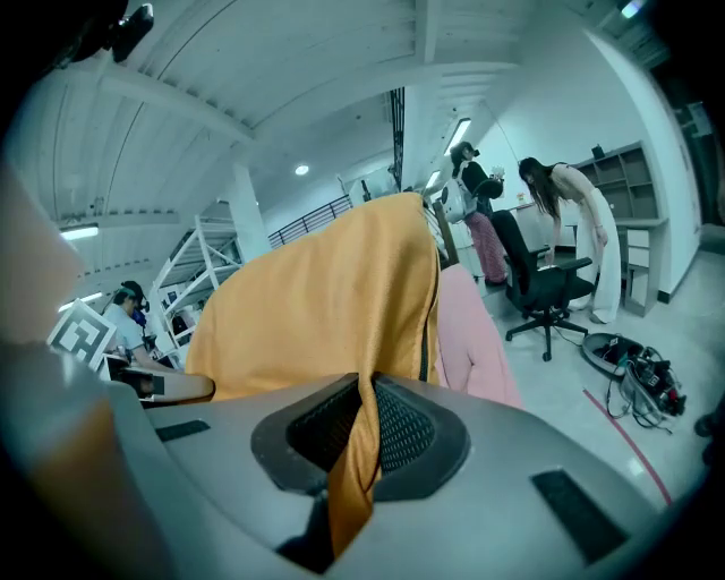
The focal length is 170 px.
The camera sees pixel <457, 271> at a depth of 52 centimetres.
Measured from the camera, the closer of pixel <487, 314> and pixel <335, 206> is pixel <487, 314>.
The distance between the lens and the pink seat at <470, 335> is 40 centimetres.
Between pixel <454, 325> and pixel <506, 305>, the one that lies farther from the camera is pixel <506, 305>.
